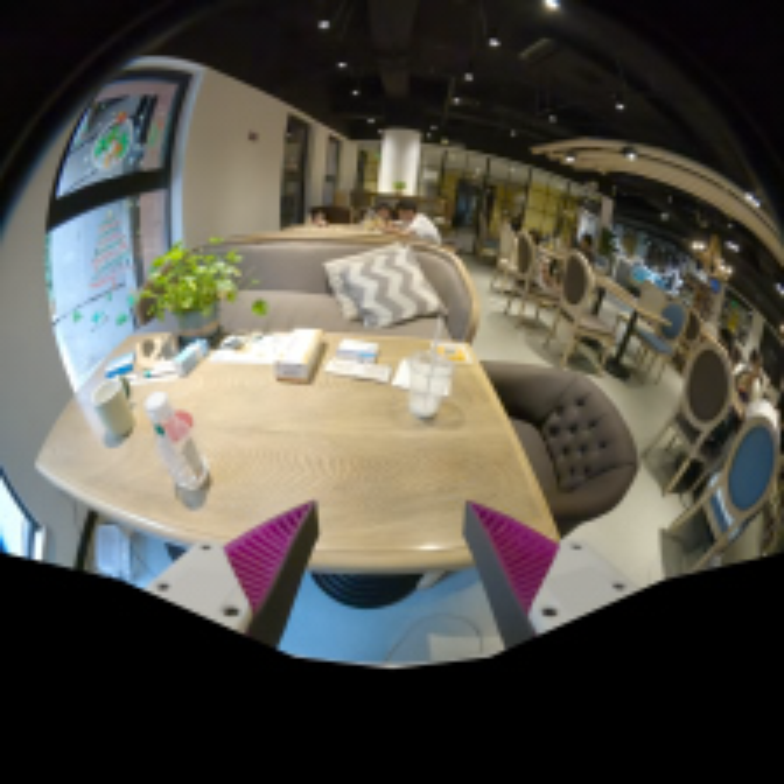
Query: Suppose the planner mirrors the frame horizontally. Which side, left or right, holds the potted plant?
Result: Right.
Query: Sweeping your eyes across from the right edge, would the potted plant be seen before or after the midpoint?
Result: After.
